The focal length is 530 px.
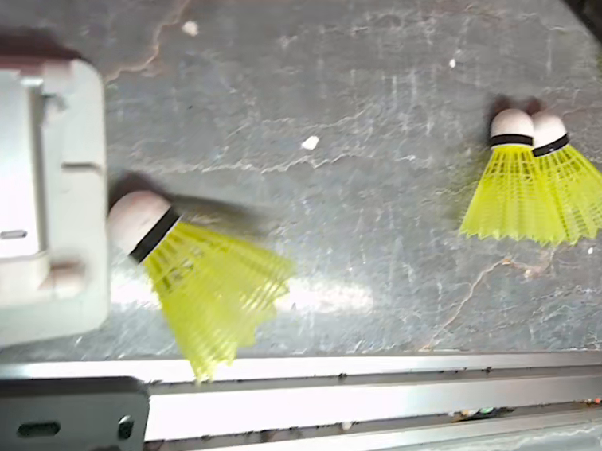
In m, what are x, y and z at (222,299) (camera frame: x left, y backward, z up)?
(0.032, -0.252, -0.030)

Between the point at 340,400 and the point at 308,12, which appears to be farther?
the point at 340,400

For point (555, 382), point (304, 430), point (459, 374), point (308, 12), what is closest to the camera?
point (308, 12)

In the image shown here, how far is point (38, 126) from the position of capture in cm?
22.2

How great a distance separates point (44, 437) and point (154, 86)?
0.497 feet

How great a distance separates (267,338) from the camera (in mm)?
307

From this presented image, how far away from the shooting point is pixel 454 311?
0.356m

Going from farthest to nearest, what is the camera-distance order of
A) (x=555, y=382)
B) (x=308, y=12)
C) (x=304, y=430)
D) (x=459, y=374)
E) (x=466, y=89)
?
(x=555, y=382) → (x=459, y=374) → (x=304, y=430) → (x=466, y=89) → (x=308, y=12)

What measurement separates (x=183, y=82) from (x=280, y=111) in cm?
4.9

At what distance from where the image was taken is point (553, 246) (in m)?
0.380

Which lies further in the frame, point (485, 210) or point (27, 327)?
point (485, 210)

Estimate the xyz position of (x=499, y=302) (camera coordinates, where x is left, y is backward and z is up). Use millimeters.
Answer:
(-142, -371, -51)

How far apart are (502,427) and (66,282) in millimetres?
318

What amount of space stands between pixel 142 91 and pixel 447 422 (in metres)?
0.286

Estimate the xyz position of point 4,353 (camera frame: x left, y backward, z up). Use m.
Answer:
(0.123, -0.260, -0.049)

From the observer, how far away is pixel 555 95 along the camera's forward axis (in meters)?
0.346

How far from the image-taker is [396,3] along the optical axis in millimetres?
286

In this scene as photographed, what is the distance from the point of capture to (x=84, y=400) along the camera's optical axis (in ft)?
0.880

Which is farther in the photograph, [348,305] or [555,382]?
[555,382]

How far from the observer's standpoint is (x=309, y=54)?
0.902ft

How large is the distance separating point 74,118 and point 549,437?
397mm

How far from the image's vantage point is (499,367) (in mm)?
387

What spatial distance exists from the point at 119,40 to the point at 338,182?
0.127 m
